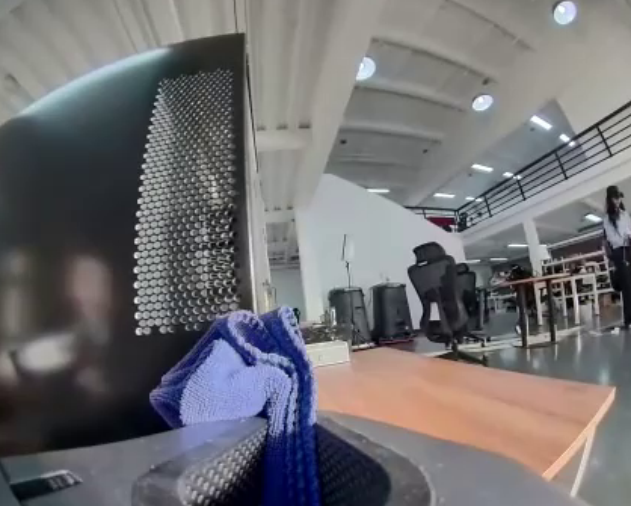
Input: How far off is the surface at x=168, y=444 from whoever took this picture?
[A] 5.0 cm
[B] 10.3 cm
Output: [A]
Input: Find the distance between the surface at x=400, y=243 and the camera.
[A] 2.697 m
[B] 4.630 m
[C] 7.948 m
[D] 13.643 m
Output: [B]
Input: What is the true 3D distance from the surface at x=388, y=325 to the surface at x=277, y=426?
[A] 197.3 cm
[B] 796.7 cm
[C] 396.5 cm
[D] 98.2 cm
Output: [C]
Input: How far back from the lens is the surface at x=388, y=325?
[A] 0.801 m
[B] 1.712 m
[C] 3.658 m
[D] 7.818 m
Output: [C]
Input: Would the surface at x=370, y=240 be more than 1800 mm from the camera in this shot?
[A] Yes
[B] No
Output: [A]
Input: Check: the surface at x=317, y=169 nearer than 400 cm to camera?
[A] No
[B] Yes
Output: [B]
